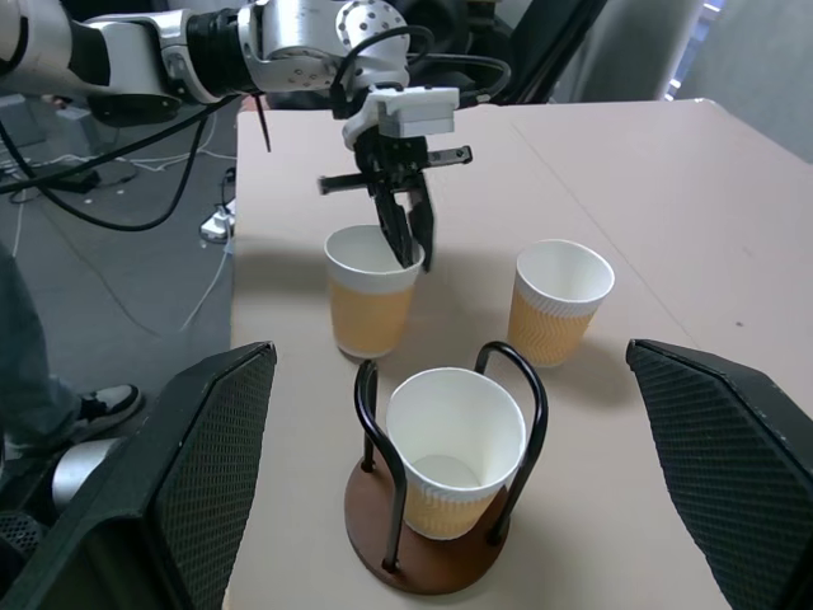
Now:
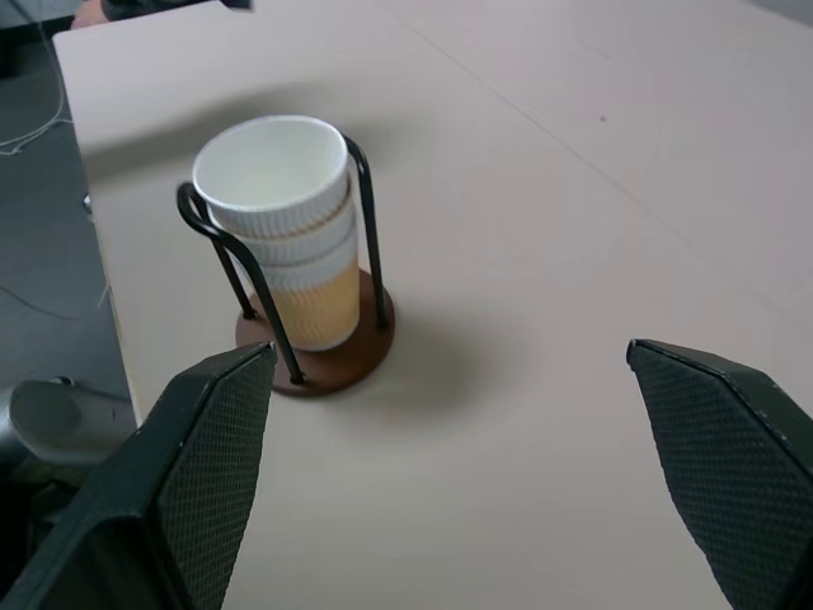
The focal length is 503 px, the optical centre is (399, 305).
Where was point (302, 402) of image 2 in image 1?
[389, 590]
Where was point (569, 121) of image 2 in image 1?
[713, 335]
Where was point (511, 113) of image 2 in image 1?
[652, 309]
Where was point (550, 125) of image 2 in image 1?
[692, 334]
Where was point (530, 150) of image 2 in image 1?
hidden
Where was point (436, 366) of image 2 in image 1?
[534, 595]
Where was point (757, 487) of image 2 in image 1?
on the gripper
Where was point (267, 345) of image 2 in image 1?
on the gripper
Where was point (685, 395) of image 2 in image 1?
on the gripper
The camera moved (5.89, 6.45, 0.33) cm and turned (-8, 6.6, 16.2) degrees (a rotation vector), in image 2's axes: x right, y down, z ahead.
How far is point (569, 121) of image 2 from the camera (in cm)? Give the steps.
In image 1: (713, 335)
Lens distortion: small
Corrected for the turn = (713, 335) rotated by (8, -6.6, -16.2) degrees = (628, 189)
Parallax in y = 189 - 121 = 68 px
Pixels from centre = 189 - 305 = -116 px
Depth = (focal length * move down - pixels from centre * move ahead) / parallax = (503 * 6.45 - (-116) * 0.33) / 68 = (3244.35 - (-38.28)) / 68 = 3282.63 / 68 = 48.3 cm
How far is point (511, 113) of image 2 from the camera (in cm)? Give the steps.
In image 1: (652, 309)
Lens distortion: small
Corrected for the turn = (652, 309) rotated by (8, -6.6, -16.2) degrees = (569, 180)
Parallax in y = 180 - 113 = 67 px
Pixels from centre = 180 - 305 = -125 px
Depth = (focal length * move down - pixels from centre * move ahead) / parallax = (503 * 6.45 - (-125) * 0.33) / 67 = (3244.35 - (-41.25)) / 67 = 3285.6 / 67 = 49.0 cm
